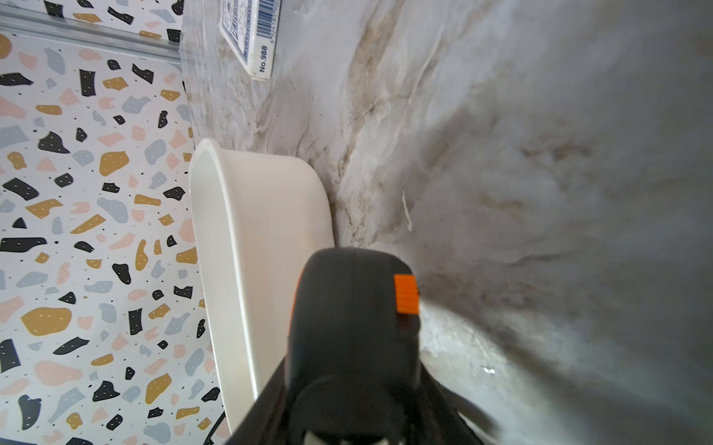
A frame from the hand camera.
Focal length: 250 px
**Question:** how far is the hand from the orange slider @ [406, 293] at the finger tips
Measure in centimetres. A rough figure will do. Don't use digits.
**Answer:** four centimetres

